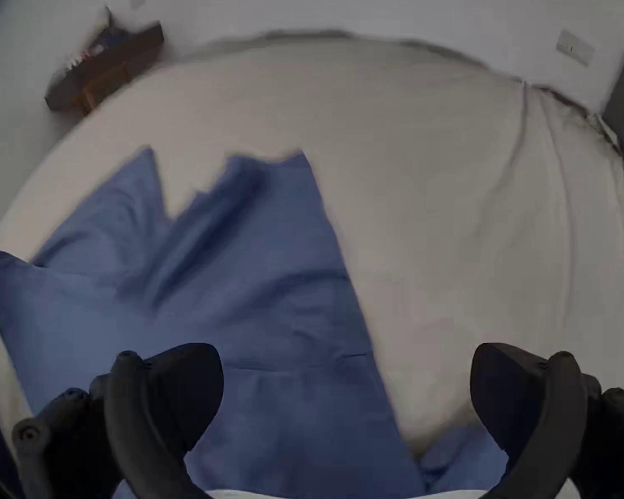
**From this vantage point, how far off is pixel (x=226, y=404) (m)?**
Approximately 0.134 m.

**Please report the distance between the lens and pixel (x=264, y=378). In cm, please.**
14.3 cm.

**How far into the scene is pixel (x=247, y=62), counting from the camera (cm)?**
49.9 cm or so.

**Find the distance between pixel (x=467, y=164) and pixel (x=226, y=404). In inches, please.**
The distance is about 13.0 in.

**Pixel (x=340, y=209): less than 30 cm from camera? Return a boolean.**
true

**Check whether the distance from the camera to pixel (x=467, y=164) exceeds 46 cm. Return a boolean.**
false

